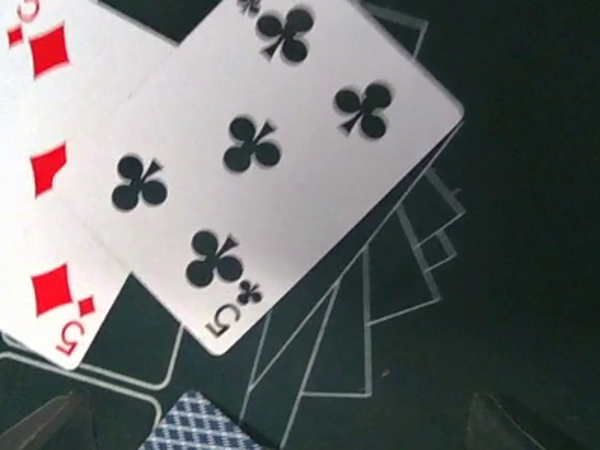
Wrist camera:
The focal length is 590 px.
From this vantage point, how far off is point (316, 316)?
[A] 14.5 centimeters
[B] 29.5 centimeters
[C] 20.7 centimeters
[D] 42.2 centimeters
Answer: A
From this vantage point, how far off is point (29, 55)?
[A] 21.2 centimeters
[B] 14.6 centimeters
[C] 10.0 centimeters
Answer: B
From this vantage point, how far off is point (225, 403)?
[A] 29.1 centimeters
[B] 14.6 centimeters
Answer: B
